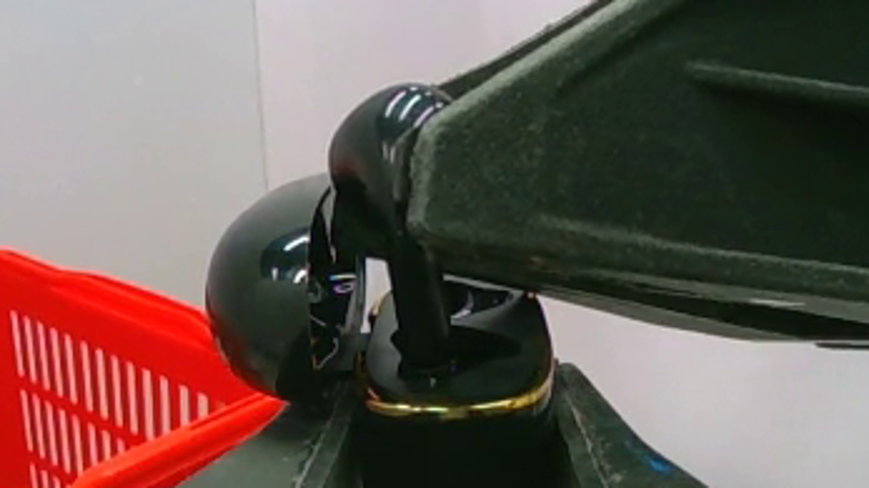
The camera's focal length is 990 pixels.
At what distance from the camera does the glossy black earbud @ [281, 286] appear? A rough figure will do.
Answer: Approximately 4 inches.
